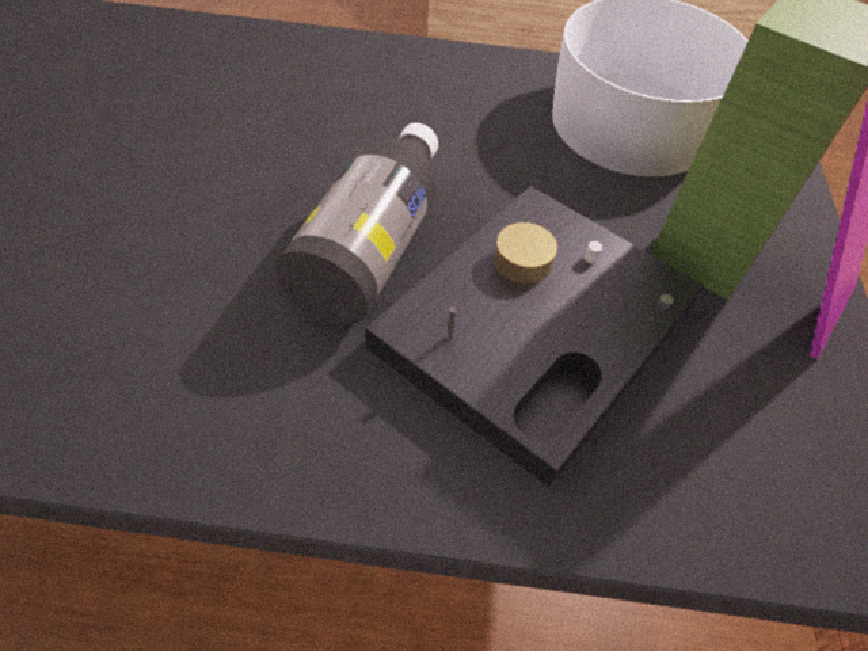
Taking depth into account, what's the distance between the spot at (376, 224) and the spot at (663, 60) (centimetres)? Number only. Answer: 37
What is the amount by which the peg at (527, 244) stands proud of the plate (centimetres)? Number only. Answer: 2
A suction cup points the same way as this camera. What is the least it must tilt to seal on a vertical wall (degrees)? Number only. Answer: 53
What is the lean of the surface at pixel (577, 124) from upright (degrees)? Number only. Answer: 5
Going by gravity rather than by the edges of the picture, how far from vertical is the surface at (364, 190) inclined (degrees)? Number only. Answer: 88
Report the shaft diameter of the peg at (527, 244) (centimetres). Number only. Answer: 4
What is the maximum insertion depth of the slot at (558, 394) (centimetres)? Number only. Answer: 2
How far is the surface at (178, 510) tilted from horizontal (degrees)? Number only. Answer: 0
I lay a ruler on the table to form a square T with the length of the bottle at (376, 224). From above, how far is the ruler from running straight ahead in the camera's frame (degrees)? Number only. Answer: 68
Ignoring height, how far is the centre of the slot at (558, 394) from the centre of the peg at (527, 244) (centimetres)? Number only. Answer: 11
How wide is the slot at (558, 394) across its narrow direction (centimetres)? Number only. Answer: 3
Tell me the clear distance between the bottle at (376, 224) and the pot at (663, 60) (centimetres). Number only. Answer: 12
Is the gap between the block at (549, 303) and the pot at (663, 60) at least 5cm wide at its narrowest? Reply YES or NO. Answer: YES
